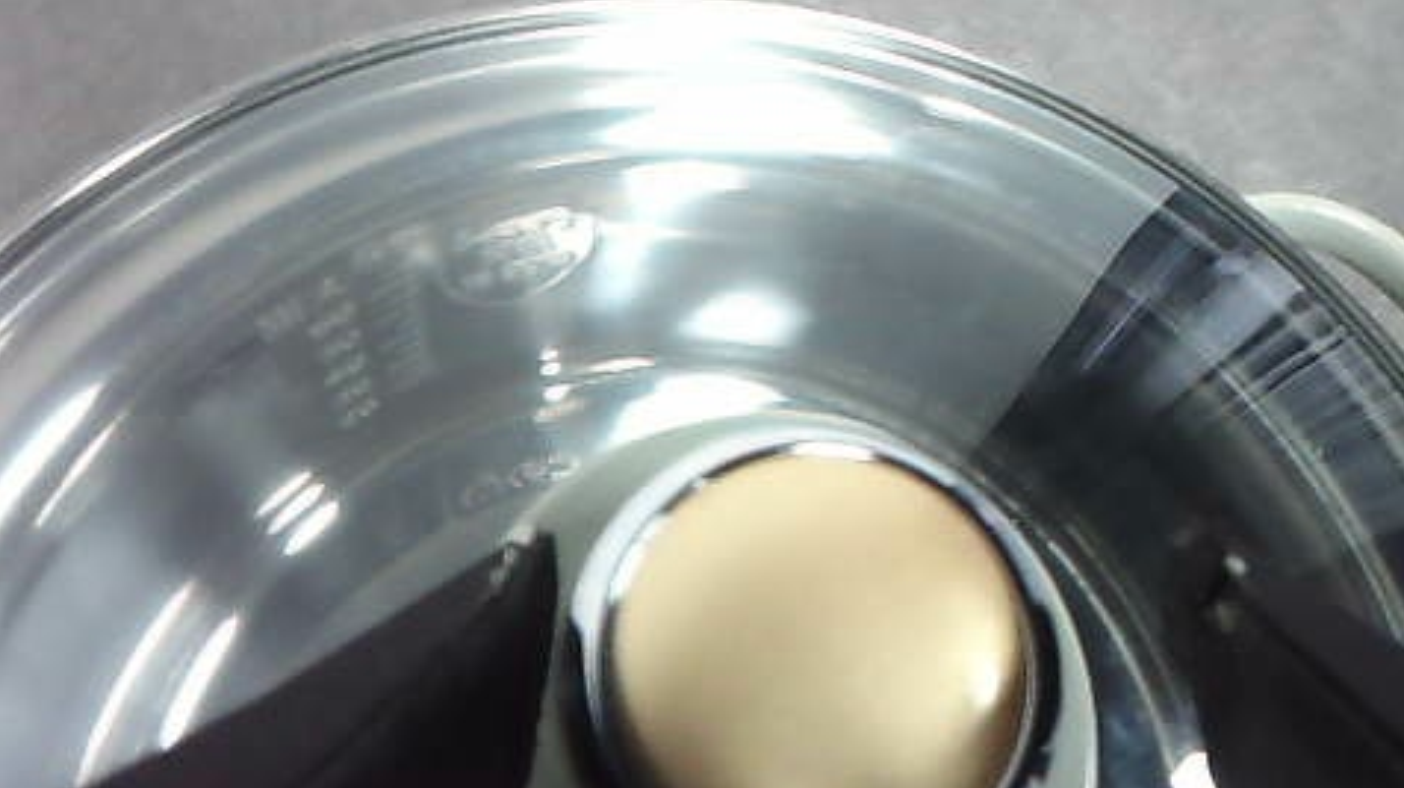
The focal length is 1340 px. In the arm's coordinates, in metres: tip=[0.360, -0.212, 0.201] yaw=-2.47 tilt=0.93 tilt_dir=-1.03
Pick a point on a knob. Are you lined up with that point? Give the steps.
Knob: at (818, 668)
Going straight down, the gripper lands at: (865, 570)
Gap right in the picture: about -0.006 m
Gap up in the picture: about -0.012 m
Picture right, in the arm's axes = (cos(yaw), sin(yaw)) = (cos(-2.47), sin(-2.47)) = (-0.783, -0.622)
Picture up, in the arm's axes = (-sin(yaw), cos(yaw)) = (0.622, -0.783)
Move = gap right * picture right + gap up * picture up = -0.006 * (-0.783, -0.622) + (-0.012) * (0.622, -0.783) = (-0.003, 0.013) m
New position = tip + move = (0.360, -0.212) + (-0.003, 0.013) = (0.357, -0.199) m
Distance to move = sqrt((-0.003)^2 + 0.013^2) = 0.013 m
Lined up (within 0.02 m)? 0.013 < 0.02, so yes
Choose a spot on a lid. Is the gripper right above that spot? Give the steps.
Lid: at (491, 302)
Going straight down, the gripper lands at: (865, 570)
Gap right in the picture: about -0.051 m
Gap up in the picture: about 0.071 m
Picture right, in the arm's axes = (cos(yaw), sin(yaw)) = (cos(-2.47), sin(-2.47)) = (-0.783, -0.622)
Picture up, in the arm's axes = (-sin(yaw), cos(yaw)) = (0.622, -0.783)
Move = gap right * picture right + gap up * picture up = -0.051 * (-0.783, -0.622) + 0.071 * (0.622, -0.783) = (0.084, -0.024) m
New position = tip + move = (0.360, -0.212) + (0.084, -0.024) = (0.444, -0.236) m
Distance to move = sqrt(0.084^2 + (-0.024)^2) = 0.087 m
Lined up (within 0.02 m)? 0.087 >= 0.02, so no
